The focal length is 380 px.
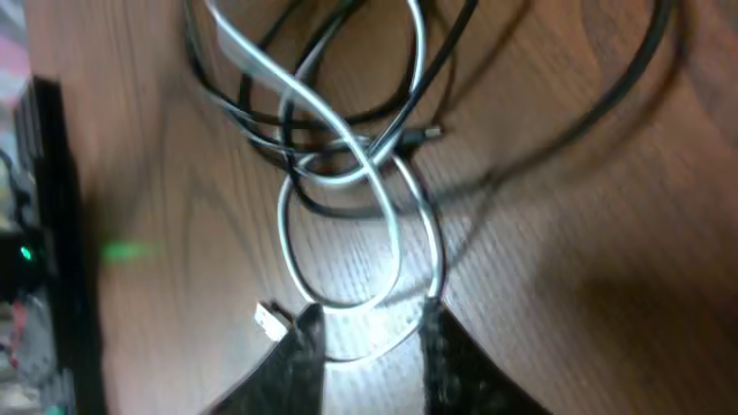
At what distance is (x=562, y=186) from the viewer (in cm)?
13.4

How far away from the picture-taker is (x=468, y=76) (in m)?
0.156

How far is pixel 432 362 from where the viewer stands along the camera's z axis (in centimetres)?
7.2

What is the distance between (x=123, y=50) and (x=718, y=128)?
15.73 inches

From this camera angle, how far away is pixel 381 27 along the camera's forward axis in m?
0.181

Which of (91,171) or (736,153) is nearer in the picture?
(736,153)

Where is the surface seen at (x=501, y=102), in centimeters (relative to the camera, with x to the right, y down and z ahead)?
(5.4, -4.1, 14.8)

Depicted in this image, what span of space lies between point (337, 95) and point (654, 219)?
14.4 cm

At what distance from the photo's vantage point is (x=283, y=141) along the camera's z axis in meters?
0.204

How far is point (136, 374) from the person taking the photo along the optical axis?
0.894 feet

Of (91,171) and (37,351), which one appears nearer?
(37,351)

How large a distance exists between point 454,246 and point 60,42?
0.490 m

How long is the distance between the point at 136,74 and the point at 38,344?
23.0 cm

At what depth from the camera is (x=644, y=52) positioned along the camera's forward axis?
12.3cm

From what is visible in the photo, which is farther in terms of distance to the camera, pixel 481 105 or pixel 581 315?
pixel 481 105

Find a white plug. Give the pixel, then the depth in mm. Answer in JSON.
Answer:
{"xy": [271, 319], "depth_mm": 203}

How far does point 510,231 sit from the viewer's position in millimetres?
142

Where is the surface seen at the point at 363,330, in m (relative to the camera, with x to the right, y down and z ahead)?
(-0.001, 0.058, 0.173)
